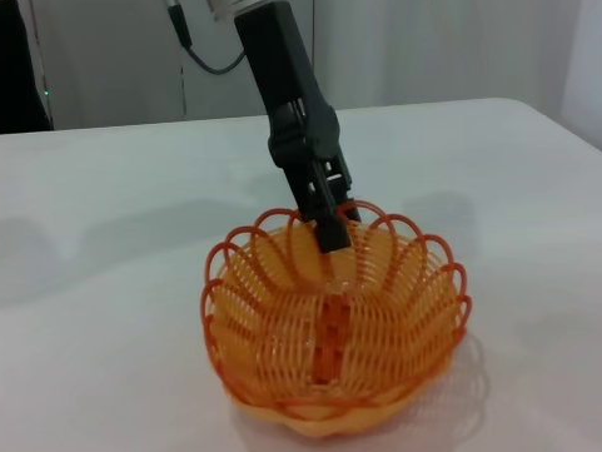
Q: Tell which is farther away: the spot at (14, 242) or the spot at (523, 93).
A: Of the spot at (14, 242) and the spot at (523, 93), the one with the larger depth is the spot at (523, 93).
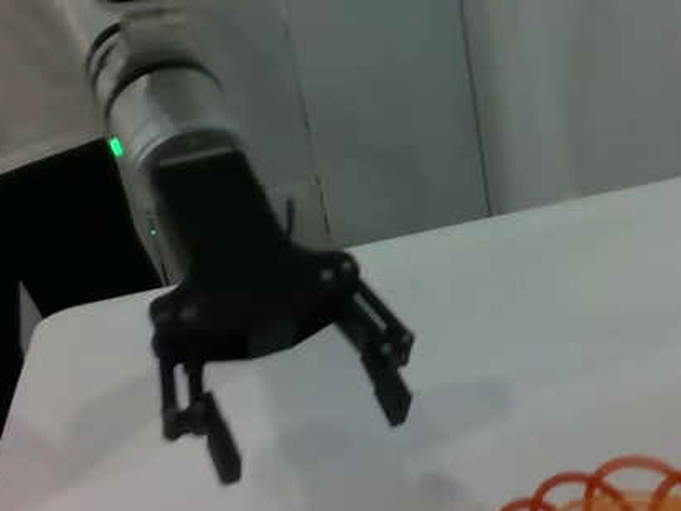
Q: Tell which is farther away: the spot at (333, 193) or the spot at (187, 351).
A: Of the spot at (333, 193) and the spot at (187, 351), the one with the larger depth is the spot at (333, 193).
